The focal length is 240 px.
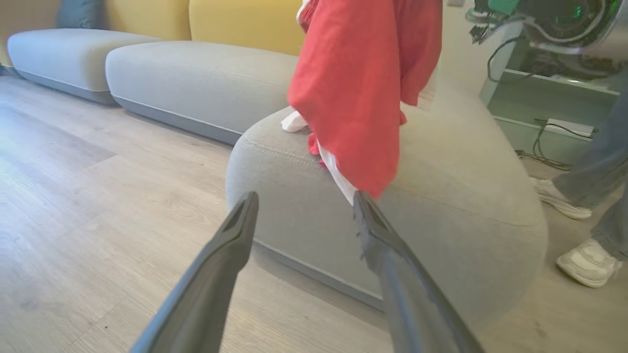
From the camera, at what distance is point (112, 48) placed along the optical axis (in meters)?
1.31

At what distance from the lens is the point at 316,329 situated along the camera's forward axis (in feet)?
1.64

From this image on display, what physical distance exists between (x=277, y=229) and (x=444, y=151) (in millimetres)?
342

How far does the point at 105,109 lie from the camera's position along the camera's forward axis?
1.39 meters

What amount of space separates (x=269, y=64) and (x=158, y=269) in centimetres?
85.5

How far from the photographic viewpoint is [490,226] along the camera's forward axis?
327 mm

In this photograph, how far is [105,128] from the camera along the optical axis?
1186mm

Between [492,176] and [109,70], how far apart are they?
1.70 meters

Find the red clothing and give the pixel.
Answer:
(353,88)

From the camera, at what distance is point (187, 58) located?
3.452ft

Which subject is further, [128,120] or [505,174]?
[128,120]

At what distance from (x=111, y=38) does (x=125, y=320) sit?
1602 millimetres

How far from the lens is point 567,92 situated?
1.27 meters

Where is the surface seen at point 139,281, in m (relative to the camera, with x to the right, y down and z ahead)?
(-0.402, 0.266, 0.547)

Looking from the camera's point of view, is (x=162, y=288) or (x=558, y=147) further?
(x=558, y=147)

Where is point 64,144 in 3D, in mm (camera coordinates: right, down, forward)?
(-1098, -107, 1021)

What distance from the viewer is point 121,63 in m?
1.17

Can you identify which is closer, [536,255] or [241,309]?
[536,255]
